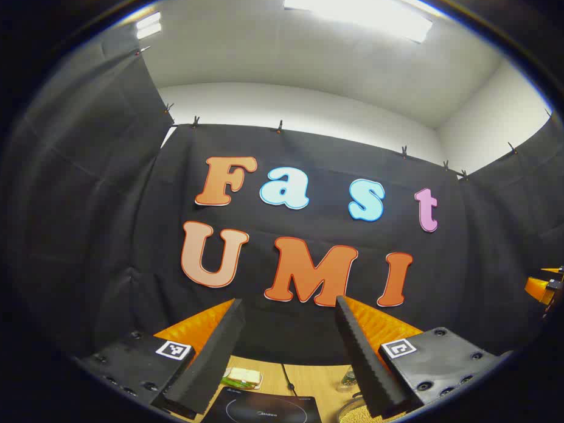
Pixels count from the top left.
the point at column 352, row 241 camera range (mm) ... 759
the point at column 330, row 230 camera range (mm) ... 781
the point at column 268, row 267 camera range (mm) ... 744
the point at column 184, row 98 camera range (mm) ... 2302
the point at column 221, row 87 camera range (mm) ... 2337
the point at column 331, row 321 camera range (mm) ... 673
